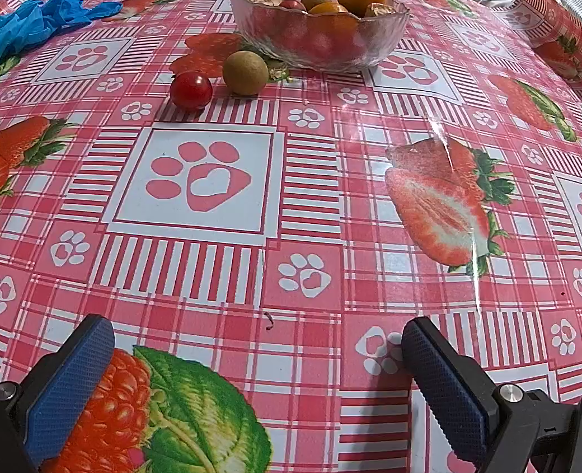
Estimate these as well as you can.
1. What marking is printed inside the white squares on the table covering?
Red paw prints
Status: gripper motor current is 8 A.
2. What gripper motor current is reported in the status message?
The reported gripper motor current is 8 A.
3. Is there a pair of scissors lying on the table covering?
No, there is no pair of scissors visible on the table covering.
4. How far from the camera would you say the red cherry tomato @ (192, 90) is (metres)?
approx. 0.165 m
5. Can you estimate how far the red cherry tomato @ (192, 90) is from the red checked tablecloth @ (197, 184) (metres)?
approx. 0.057 m
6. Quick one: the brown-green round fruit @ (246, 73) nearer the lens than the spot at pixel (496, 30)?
yes
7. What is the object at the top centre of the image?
It is a clear bowl containing round fruits or tomatoes.
